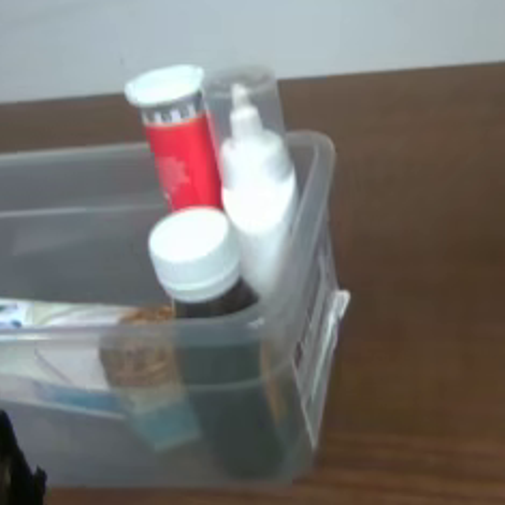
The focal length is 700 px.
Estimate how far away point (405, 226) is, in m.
0.425
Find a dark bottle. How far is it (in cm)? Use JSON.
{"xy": [243, 402], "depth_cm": 26.5}
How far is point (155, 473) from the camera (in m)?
0.297
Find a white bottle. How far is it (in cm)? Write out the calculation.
Pixel: (254, 162)
Edge pixels: (221, 193), (294, 186)
Size in pixels = sqrt((294 - 221)^2 + (193 - 186)^2) = 73 px
Actual size ≈ 3.1 cm
Depth = focal length * actual size / size in pixels = 700 * 3.1 / 73 = 29.7 cm
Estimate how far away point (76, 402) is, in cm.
27.3
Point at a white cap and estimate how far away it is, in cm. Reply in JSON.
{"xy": [196, 256], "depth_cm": 26.8}
